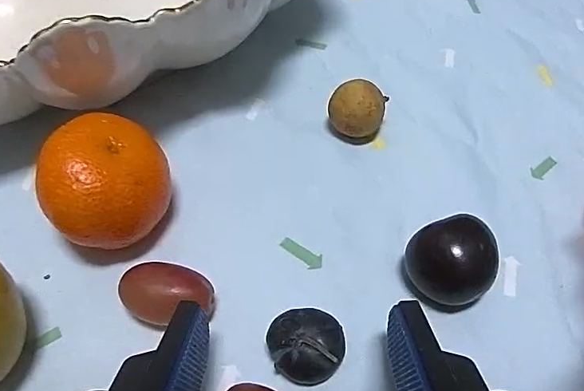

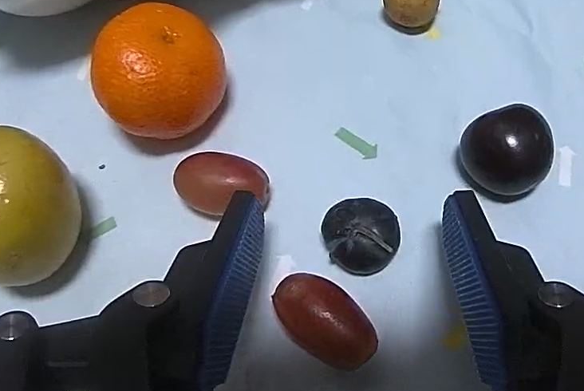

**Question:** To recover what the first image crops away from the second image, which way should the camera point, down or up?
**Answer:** Down

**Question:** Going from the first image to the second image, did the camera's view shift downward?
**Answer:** Yes

